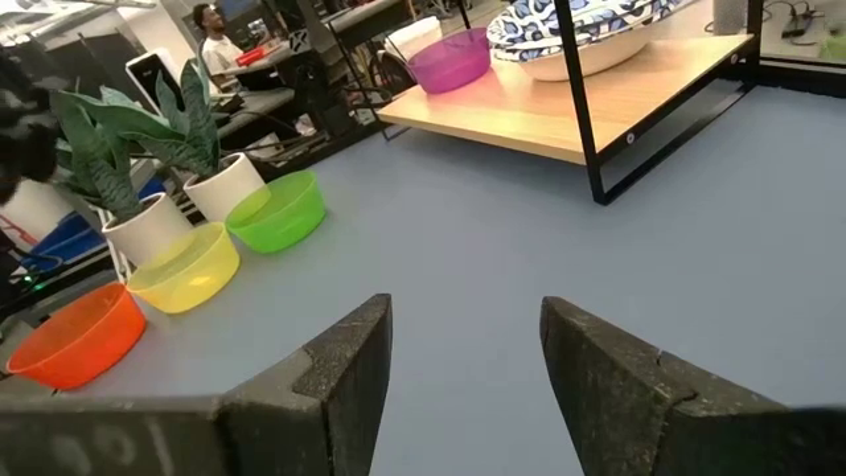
### In the photo, does the green bowl at (278, 216) appear to the left of the hand?
yes

### Does the yellow bowl at (183, 277) sit on the left-hand side of the gripper in this picture?
yes

### The gripper tips — how far from the shelf board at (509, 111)?
about 14.3 inches

